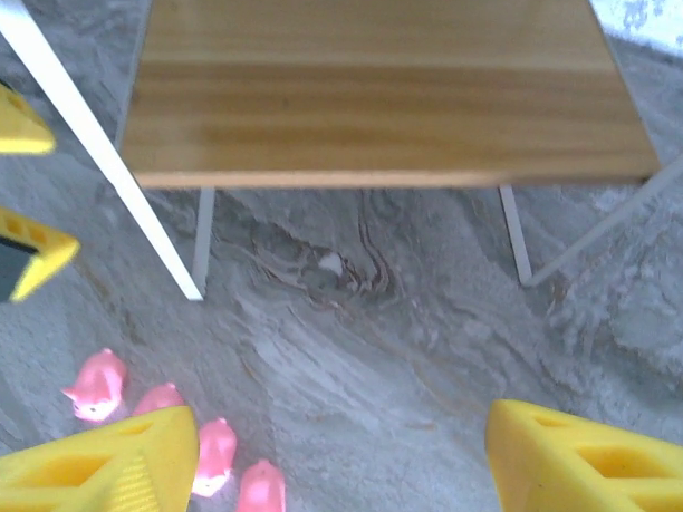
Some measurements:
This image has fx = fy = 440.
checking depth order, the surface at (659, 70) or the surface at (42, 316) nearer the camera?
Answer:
The surface at (42, 316)
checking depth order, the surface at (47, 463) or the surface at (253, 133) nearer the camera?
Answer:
The surface at (47, 463)
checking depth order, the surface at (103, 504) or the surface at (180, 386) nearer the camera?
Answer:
The surface at (103, 504)
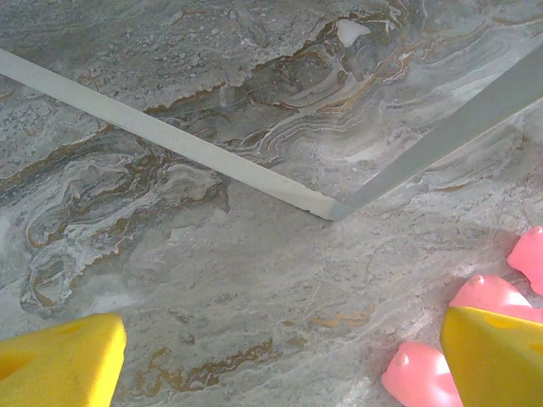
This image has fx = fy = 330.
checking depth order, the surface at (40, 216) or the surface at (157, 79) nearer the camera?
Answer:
The surface at (40, 216)
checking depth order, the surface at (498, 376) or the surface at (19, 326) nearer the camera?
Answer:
The surface at (498, 376)
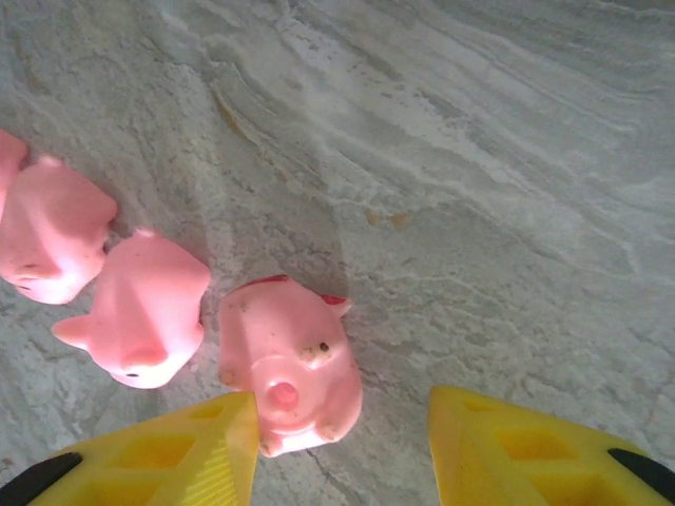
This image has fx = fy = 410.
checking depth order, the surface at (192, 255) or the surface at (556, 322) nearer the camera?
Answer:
The surface at (556, 322)
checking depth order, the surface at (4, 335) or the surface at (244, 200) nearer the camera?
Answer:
The surface at (244, 200)
